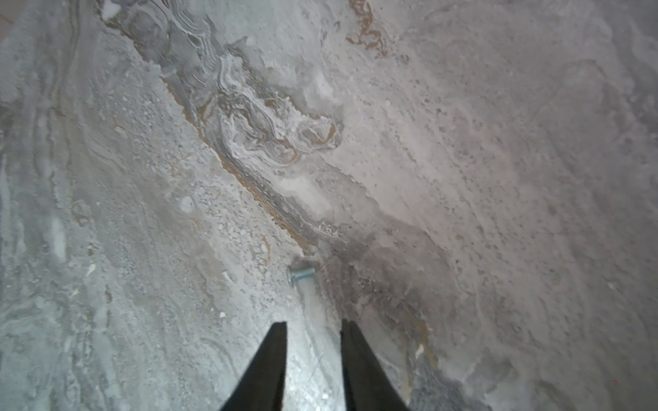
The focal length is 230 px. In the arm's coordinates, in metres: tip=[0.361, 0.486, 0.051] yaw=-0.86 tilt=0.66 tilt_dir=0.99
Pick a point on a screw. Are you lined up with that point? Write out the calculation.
Screw: at (295, 274)
Where the gripper would land if it went straight down: (329, 311)
Offset right in the picture ≈ -0.020 m
Offset up in the picture ≈ 0.017 m
Picture right, in the arm's axes = (cos(yaw), sin(yaw)) = (cos(-0.86), sin(-0.86)) = (0.652, -0.758)
Picture up, in the arm's axes = (-sin(yaw), cos(yaw)) = (0.758, 0.652)
Move = offset right × picture right + offset up × picture up = -0.020 × (0.652, -0.758) + 0.017 × (0.758, 0.652) = (0.000, 0.026) m
Target = tip + move = (0.361, 0.486) + (0.000, 0.026) = (0.361, 0.512) m
Distance to move = √(0.000² + 0.026²) = 0.026 m
Lined up (within 0.02 m)? 0.026 ≥ 0.02, so no
